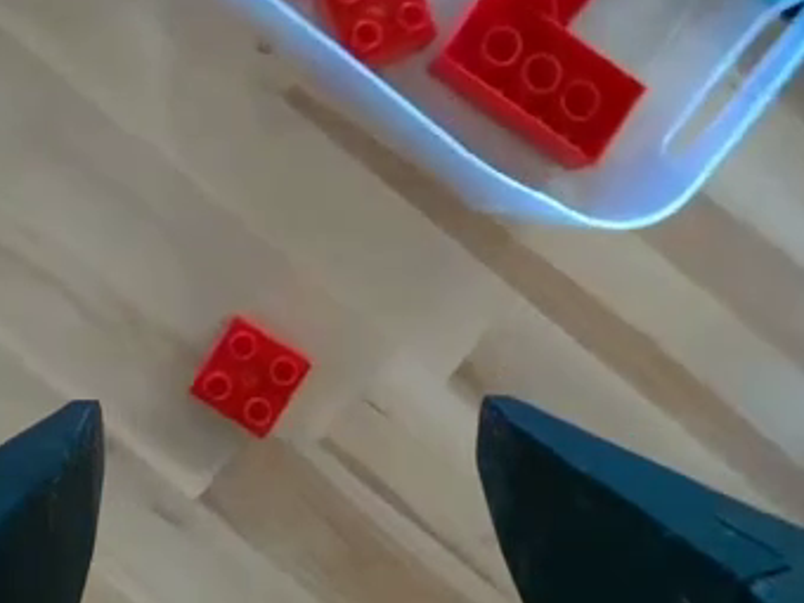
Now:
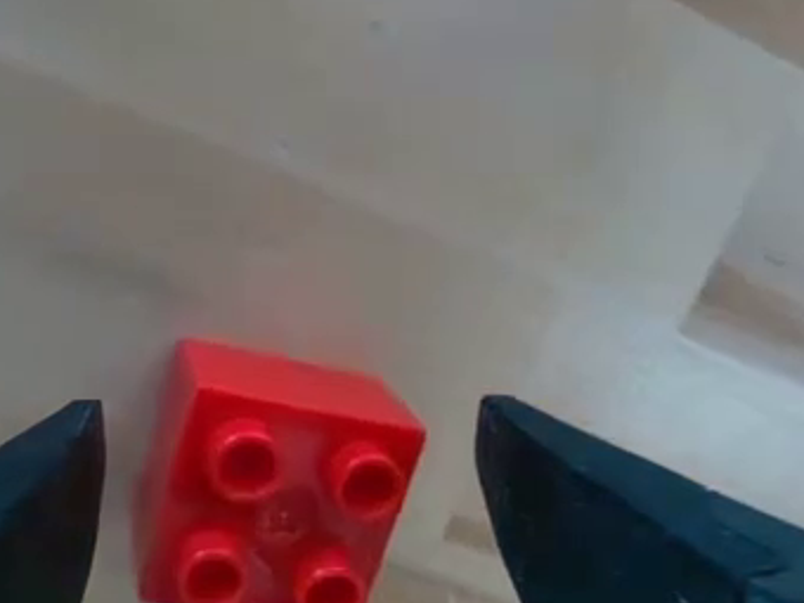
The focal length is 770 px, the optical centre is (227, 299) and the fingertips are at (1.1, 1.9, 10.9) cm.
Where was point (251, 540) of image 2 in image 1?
[236, 376]
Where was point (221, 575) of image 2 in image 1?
[220, 384]
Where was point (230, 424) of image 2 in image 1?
[242, 329]
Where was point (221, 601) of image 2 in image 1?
[217, 396]
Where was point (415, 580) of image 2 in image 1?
[296, 454]
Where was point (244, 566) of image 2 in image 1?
[230, 385]
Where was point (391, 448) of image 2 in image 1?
[297, 362]
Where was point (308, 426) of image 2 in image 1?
[273, 337]
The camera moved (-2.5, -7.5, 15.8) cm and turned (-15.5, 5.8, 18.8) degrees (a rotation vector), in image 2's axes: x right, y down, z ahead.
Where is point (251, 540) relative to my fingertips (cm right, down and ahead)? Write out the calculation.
Same point in image 1: (236, 376)
Lens distortion: small
Corrected for the turn = (236, 376) rotated by (15.5, -5.8, -18.8) degrees = (149, 175)
Shift in y = 175 - 540 = -365 px
Pixels from centre = 175 - 299 = -124 px
Depth = (focal length * move down - pixels from centre * move ahead) / shift = (770 * (-7.5) - (-124) * 15.8) / (-365) = (-5775 - (-1959.2)) / (-365) = -3815.8 / (-365) = 10.5 cm
Right of the camera = (x - centre x) * depth / focal length = (251 - 227) * 10.5 / 770 = 0.3 cm
Down from the camera = (y - centre y) * depth / focal length = (540 - 299) * 10.5 / 770 = 3.3 cm
Offset = (right, down, depth) - fingertips = (0.3, 3.3, 10.5) - (1.1, 1.9, 10.9) = (-0.8, 1.4, -0.4) cm
Is that point where the fingertips would close? maybe
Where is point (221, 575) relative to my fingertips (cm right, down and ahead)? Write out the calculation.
Same point in image 1: (220, 384)
Lens distortion: small
Corrected for the turn = (220, 384) rotated by (15.5, -5.8, -18.8) degrees = (136, 188)
Shift in y = 188 - 575 = -387 px
Pixels from centre = 188 - 299 = -111 px
Depth = (focal length * move down - pixels from centre * move ahead) / shift = (770 * (-7.5) - (-111) * 15.8) / (-387) = (-5775 - (-1753.8)) / (-387) = -4021.2 / (-387) = 10.4 cm
Right of the camera = (x - centre x) * depth / focal length = (221 - 227) * 10.4 / 770 = -0.1 cm
Down from the camera = (y - centre y) * depth / focal length = (575 - 299) * 10.4 / 770 = 3.7 cm
Offset = (right, down, depth) - fingertips = (-0.1, 3.7, 10.4) - (1.1, 1.9, 10.9) = (-1.2, 1.8, -0.5) cm
Is that point where the fingertips would close? maybe
